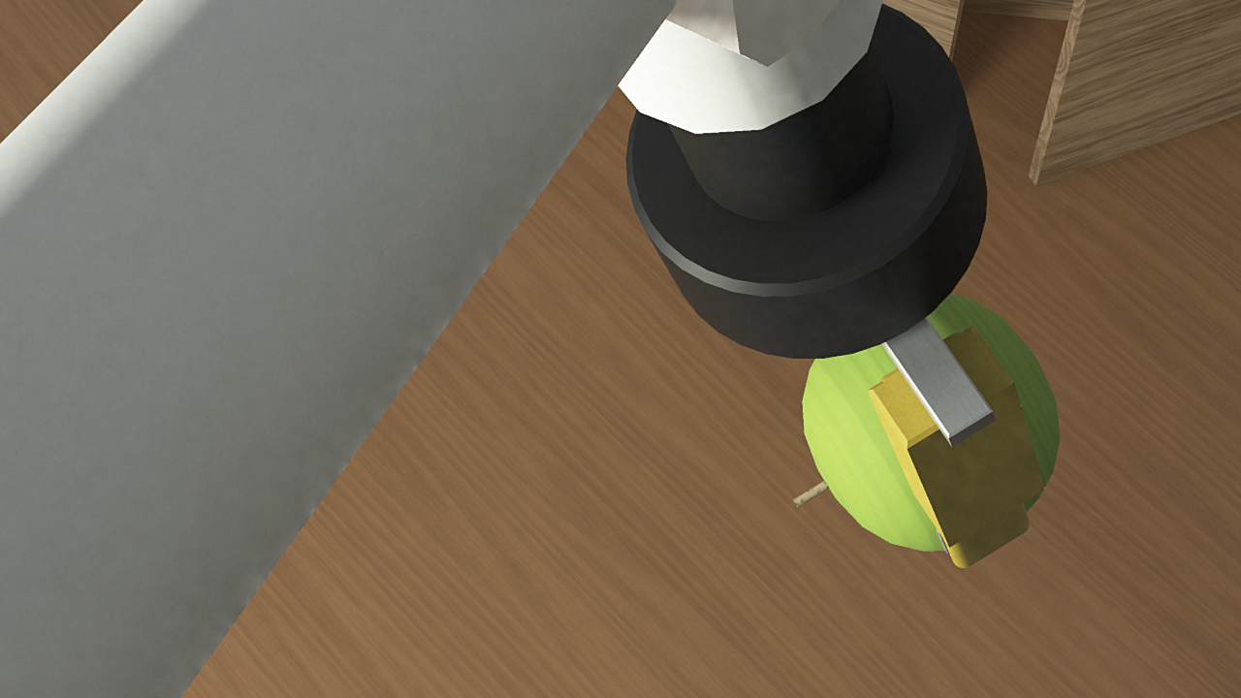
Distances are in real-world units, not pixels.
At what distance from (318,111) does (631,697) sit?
136.2 centimetres

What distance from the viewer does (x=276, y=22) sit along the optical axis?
235 mm

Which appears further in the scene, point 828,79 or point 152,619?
point 828,79

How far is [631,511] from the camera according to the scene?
5.419ft

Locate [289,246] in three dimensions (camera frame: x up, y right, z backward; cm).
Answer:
(1.1, -3.5, -22.2)

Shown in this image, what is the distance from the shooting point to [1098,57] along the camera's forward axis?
171.6 centimetres

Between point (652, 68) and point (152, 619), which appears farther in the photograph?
point (652, 68)

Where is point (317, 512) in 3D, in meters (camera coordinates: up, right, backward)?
(-0.130, -0.241, -1.650)

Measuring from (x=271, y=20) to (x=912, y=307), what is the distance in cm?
22.0

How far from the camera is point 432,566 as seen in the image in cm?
162.3

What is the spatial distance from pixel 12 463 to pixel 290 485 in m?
0.035

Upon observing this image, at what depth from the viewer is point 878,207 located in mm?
412

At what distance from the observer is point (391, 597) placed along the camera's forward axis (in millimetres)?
1607

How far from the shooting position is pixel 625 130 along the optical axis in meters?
1.875

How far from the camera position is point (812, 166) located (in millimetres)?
397

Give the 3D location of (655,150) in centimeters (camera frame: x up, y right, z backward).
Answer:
(4.1, 0.7, -43.2)

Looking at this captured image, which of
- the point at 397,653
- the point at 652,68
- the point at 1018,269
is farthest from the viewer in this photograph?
the point at 1018,269

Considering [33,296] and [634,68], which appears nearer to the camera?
[33,296]

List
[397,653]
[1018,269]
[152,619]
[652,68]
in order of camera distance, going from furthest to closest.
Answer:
[1018,269] → [397,653] → [652,68] → [152,619]

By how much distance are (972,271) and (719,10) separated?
151.5 centimetres

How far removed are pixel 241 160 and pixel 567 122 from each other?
0.180 feet

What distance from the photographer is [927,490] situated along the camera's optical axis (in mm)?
457

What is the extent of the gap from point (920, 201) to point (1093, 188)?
4.850 feet
